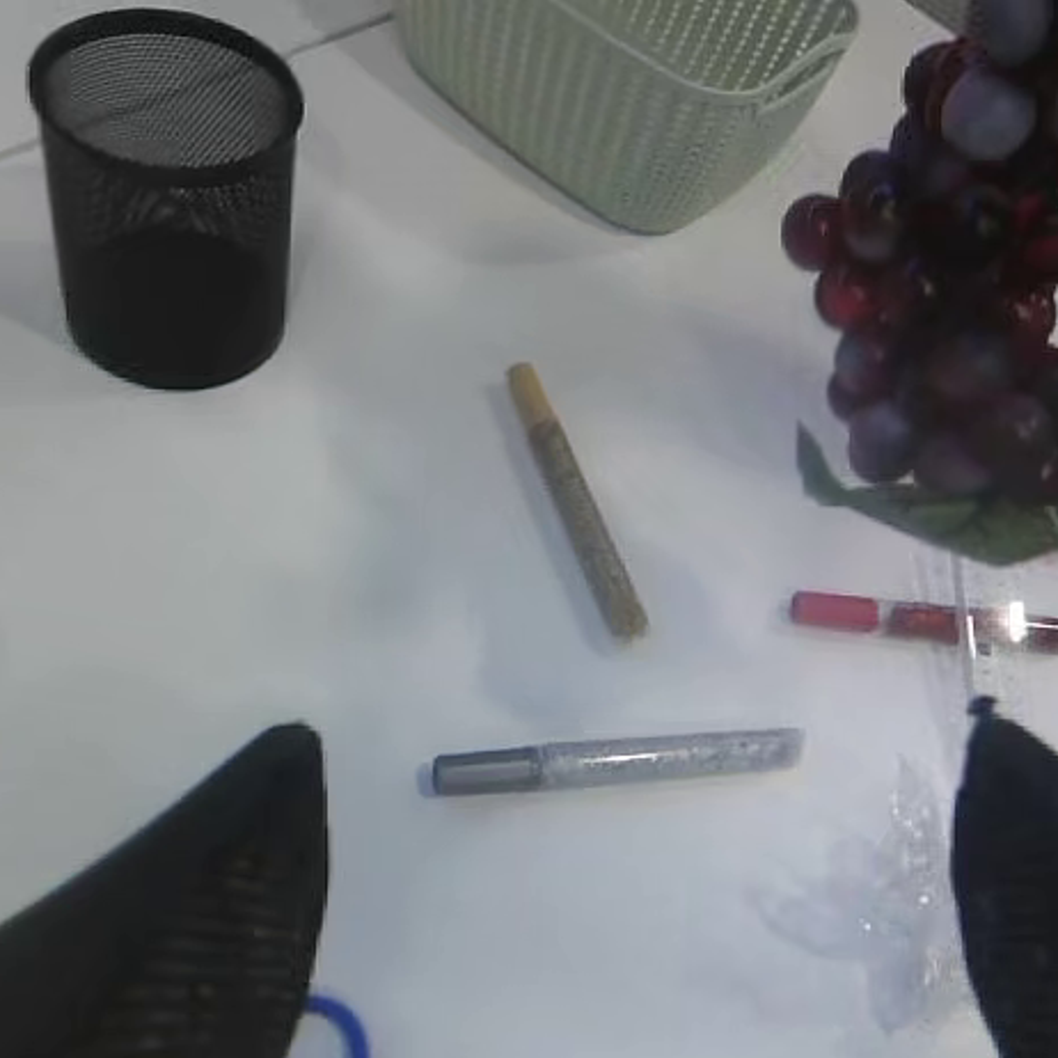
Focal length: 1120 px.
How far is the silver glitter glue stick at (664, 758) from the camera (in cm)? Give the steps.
Actual size ≈ 12.8 cm
Opposite edges: (435, 775), (800, 748)
Size in pixels = √((800 − 435)² + (775 − 748)²) = 366 px
Distance from the camera = focal length × actual size / size in pixels = 1120 × 12.8 / 366 = 39.2 cm
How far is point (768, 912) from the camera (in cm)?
36.9
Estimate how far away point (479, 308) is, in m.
0.494
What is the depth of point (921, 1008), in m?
0.365
